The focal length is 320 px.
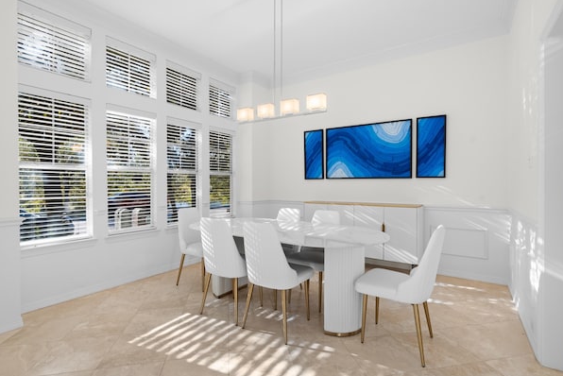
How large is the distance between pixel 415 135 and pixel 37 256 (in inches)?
180

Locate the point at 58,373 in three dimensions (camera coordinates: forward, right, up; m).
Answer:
(2.01, -1.42, -1.18)

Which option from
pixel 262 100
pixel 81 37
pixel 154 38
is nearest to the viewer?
pixel 81 37

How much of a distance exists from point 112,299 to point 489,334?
351 cm

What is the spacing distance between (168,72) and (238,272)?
313 cm

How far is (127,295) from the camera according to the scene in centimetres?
341

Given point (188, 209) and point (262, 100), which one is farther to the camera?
point (262, 100)

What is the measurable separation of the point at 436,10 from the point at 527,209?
233 cm

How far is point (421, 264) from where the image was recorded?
6.83ft

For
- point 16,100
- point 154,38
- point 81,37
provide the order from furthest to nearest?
point 154,38
point 81,37
point 16,100

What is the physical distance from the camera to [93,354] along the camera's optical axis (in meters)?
2.22

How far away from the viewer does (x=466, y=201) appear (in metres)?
3.96

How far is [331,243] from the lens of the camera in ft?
7.69

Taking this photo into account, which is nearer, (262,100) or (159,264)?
(159,264)

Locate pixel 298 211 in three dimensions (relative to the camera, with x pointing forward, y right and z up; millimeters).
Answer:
(3806, 200, -281)

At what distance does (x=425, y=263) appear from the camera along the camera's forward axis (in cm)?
206

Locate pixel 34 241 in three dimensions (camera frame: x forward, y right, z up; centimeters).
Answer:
(308, -239, -52)

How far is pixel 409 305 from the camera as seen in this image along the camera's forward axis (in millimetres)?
3082

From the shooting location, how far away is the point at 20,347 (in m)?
2.34

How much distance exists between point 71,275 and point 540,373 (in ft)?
13.4

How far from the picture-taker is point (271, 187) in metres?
5.77

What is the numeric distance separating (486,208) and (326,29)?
9.63 feet
